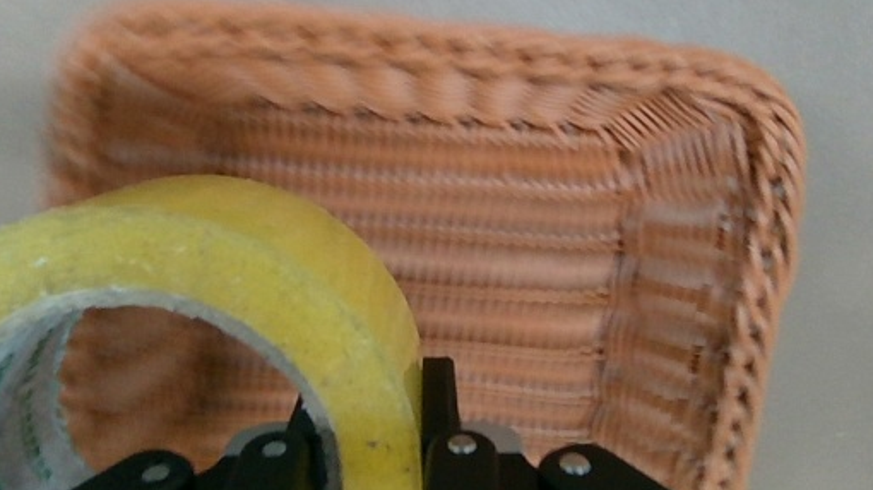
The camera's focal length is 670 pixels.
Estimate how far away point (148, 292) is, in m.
0.12
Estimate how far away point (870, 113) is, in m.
0.27
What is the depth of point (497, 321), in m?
0.27
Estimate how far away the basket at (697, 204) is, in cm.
21.1
